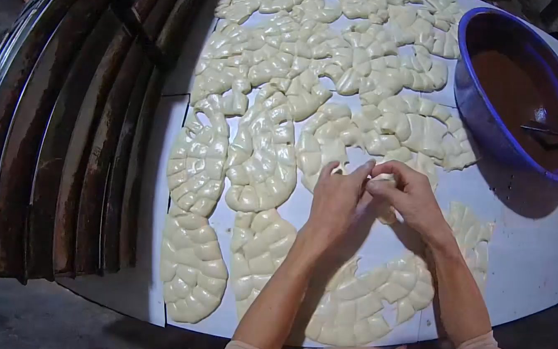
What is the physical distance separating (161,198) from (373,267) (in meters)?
0.414

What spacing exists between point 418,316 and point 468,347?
0.142m

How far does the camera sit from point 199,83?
1.730ft

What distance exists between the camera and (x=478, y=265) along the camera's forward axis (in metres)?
0.365

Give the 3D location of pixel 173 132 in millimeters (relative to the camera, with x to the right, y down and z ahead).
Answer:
(-226, -90, 505)

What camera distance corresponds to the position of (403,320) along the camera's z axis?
1.205 feet

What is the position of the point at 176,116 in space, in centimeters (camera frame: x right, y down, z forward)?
(-22.7, -12.6, 51.9)

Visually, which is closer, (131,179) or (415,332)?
(415,332)

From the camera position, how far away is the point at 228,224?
1.465ft

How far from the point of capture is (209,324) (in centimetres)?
40.8

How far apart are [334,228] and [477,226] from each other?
0.323 m

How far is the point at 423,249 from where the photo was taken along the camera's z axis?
1.260 feet

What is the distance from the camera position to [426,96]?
45.6 centimetres

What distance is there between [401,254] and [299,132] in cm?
28.8

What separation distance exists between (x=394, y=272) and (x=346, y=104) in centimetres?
32.4

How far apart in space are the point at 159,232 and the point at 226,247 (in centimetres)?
14.2

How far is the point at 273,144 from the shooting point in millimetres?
467

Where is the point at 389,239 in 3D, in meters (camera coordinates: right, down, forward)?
(0.190, 0.112, 0.402)

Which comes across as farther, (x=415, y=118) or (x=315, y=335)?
(x=415, y=118)

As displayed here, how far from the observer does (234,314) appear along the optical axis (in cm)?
41.1
